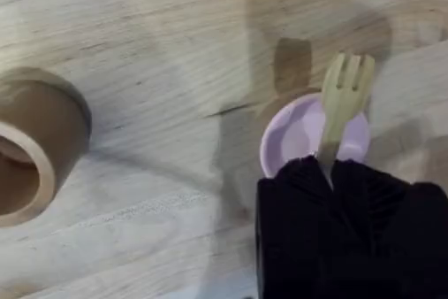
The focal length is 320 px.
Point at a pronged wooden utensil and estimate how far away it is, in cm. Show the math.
Position in the image: (345, 90)
Opposite edges: (326, 169), (354, 55)
Apparent size = √((354 - 326)² + (169 - 55)²) = 117 px
Real size ≈ 6.7 cm
Depth = focal length × real size / apparent size = 320 × 6.7 / 117 = 18.3 cm
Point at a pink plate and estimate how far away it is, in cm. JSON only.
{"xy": [294, 129], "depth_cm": 22.0}
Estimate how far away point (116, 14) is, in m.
0.177
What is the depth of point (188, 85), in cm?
20.0
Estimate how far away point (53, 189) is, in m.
0.151
